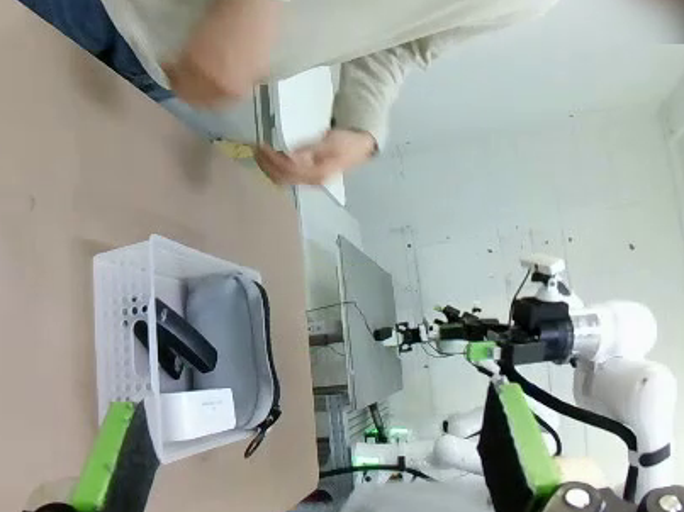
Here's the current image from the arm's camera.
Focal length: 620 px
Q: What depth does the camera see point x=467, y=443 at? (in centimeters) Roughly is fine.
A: 203
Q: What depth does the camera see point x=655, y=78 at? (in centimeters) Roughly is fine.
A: 305
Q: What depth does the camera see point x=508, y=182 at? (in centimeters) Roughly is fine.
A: 353
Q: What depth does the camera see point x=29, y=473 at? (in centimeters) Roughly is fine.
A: 44
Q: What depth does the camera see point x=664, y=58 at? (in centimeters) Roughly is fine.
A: 287
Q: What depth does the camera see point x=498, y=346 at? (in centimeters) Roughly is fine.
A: 81
